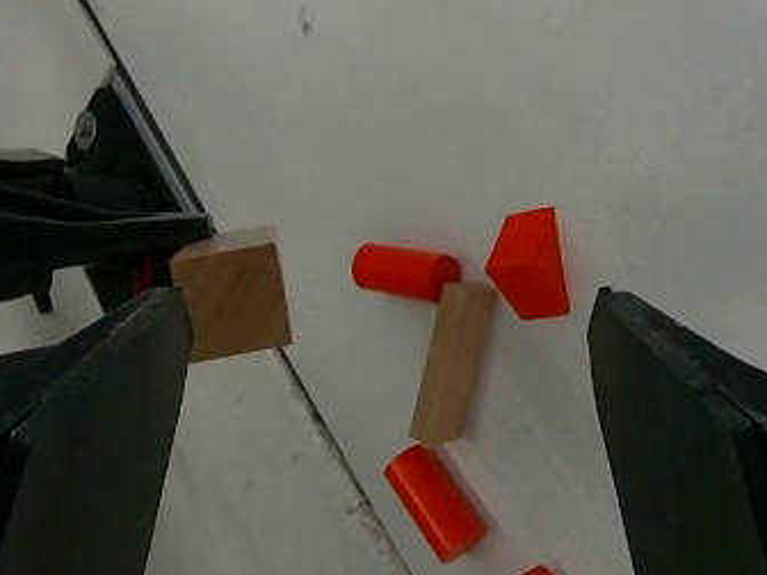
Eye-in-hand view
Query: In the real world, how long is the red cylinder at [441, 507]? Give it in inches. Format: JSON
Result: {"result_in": 2}
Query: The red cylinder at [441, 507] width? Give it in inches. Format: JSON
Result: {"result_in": 1}
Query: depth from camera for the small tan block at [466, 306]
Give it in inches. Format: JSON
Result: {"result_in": 16}
